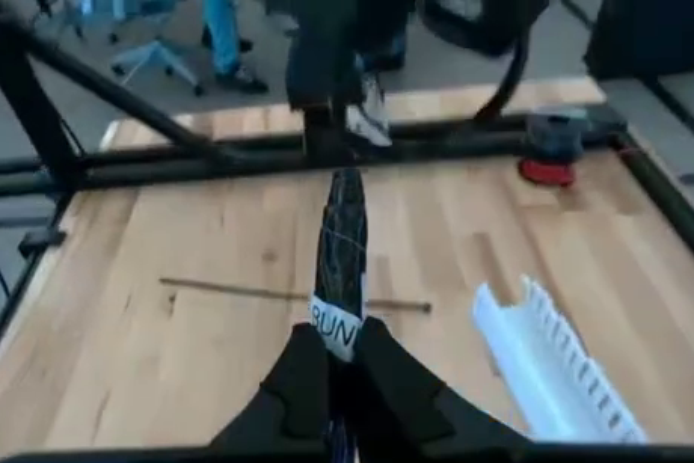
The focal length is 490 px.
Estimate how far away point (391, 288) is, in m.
0.499
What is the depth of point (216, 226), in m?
0.598
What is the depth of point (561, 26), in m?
2.606
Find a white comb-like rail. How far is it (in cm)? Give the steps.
Pixel: (575, 409)
Edges: (515, 396), (582, 350)
Size in the image = sqrt((582 - 515)^2 + (396 - 350)^2) = 81 px
Real size ≈ 6.4 cm
Distance = focal length * real size / size in the image = 490 * 6.4 / 81 = 38.7 cm
